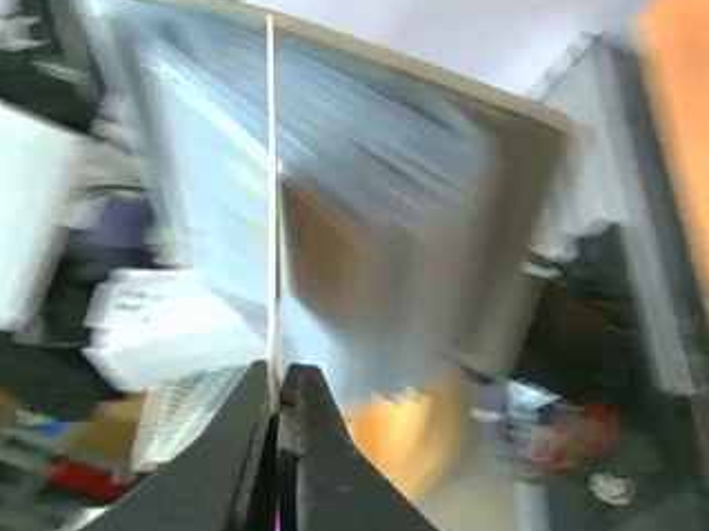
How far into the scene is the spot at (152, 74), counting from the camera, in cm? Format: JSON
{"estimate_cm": 18.5}
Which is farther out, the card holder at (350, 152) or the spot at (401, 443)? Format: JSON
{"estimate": "spot at (401, 443)"}
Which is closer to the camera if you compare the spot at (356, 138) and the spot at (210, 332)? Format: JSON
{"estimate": "spot at (356, 138)"}
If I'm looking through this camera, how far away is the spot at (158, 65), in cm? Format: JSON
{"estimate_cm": 18.2}
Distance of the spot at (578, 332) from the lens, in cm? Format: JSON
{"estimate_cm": 53.8}
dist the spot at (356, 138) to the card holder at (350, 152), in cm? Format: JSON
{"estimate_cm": 0.3}
